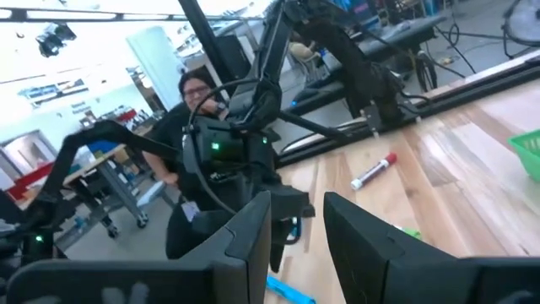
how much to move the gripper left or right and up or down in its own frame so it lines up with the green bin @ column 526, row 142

right: 35.0 cm and down: 6.4 cm

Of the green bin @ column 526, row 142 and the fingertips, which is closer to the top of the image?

the green bin @ column 526, row 142

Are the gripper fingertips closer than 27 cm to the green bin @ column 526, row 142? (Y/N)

N

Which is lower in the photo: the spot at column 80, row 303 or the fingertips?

the spot at column 80, row 303

